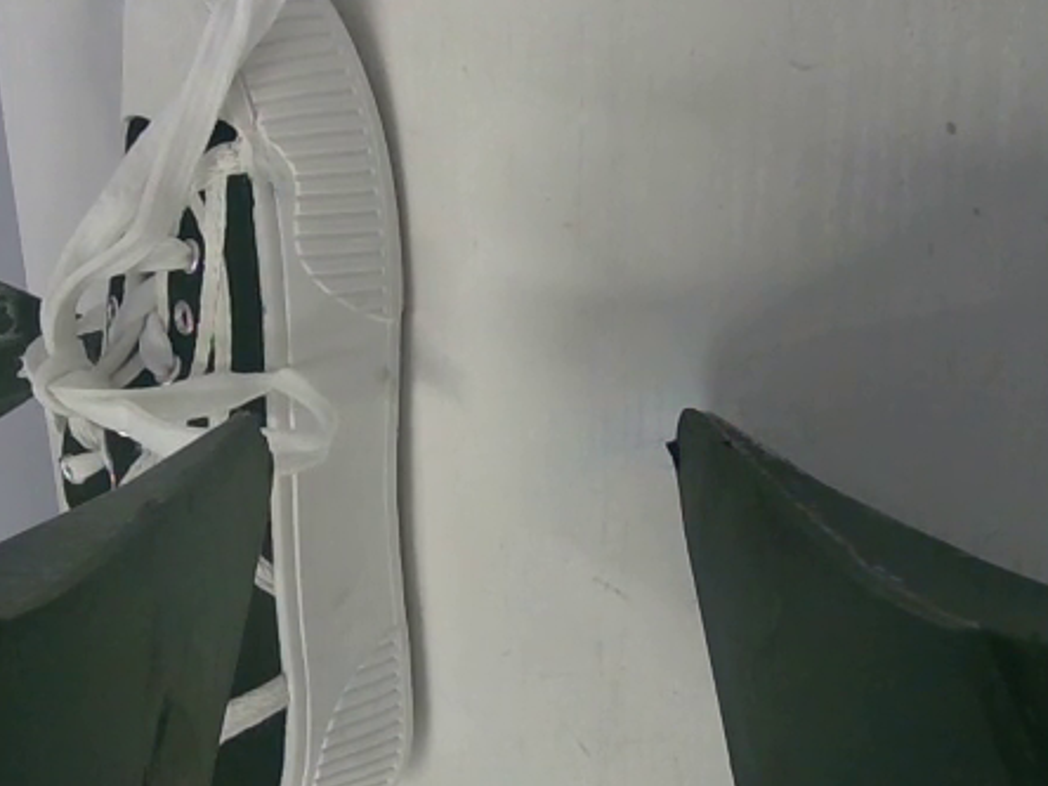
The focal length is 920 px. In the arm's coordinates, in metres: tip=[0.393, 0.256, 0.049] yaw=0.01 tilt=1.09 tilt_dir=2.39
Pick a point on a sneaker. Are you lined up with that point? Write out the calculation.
Sneaker: pixel (230, 272)
Going straight down, the gripper lands at: (627, 396)
Error right in the picture ≈ -0.086 m
Error up in the picture ≈ 0.016 m
Picture right, in the arm's axes = (cos(yaw), sin(yaw)) = (cos(0.01), sin(0.01)) = (1.000, 0.010)
Picture up, in the arm's axes = (-sin(yaw), cos(yaw)) = (-0.010, 1.000)
Move = error right × picture right + error up × picture up = -0.086 × (1.000, 0.010) + 0.016 × (-0.010, 1.000) = (-0.086, 0.015) m
Goal = tip + move = (0.393, 0.256) + (-0.086, 0.015) = (0.307, 0.271) m
Distance to move = √((-0.086)² + 0.015²) = 0.087 m
Lined up (within 0.02 m)? 0.087 ≥ 0.02, so no
